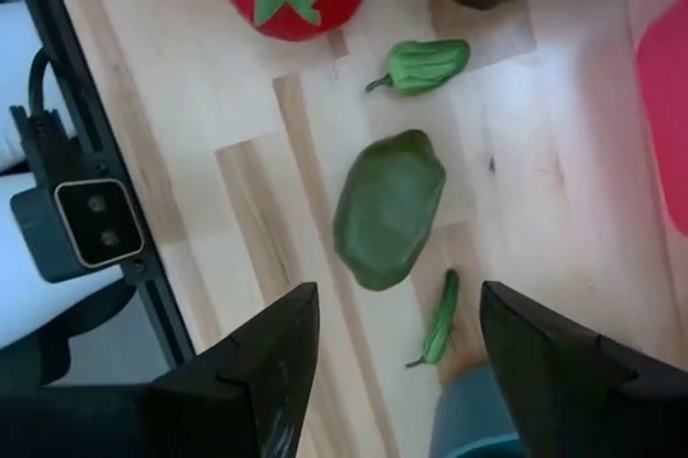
Question: Please give the horizontal and the vertical move that line up the jaws with the small green pepper located at (423, 62). Give it in millimeters.
Answer: right: 17 millimetres, up: 62 millimetres

Question: Looking at the wrist camera feed, what's the up/down separation between the large green fruit and the gripper's pointing line (millimeters)?
Answer: up: 12 millimetres

Question: If the end effector travels 100 millimetres straight along where it's pointed, does it stop short of the large green fruit?
Answer: no

Question: How far should I advance the hand so its fingertips are level with the small green pepper located at (423, 62) (millimeters)?
Answer: 111 millimetres

